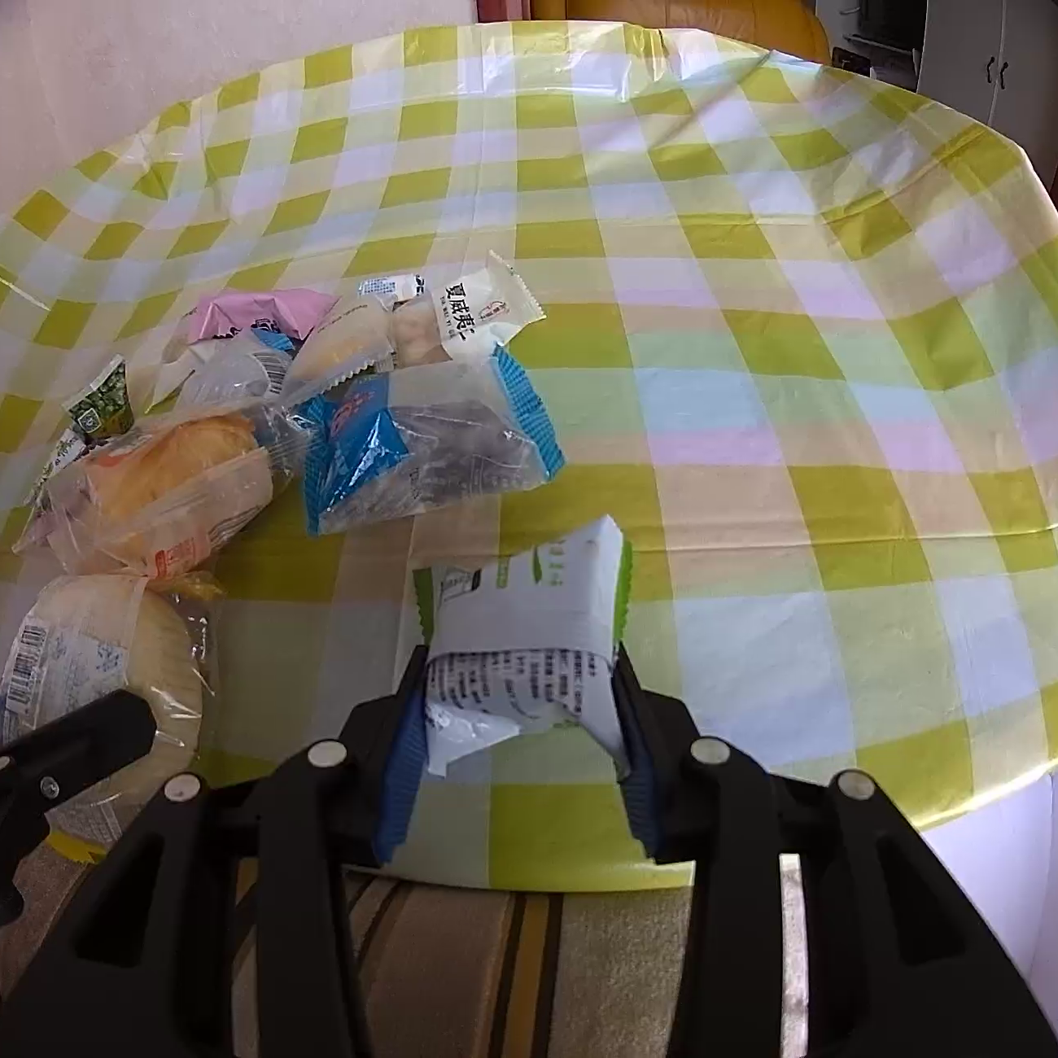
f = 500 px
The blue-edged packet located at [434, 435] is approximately 5 centimetres in width.
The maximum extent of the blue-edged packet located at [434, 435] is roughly 8 centimetres.
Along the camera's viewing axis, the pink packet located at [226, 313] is 21 centimetres out.
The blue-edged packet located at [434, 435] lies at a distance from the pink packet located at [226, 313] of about 16 centimetres.
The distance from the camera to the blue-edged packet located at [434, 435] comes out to 15 centimetres.
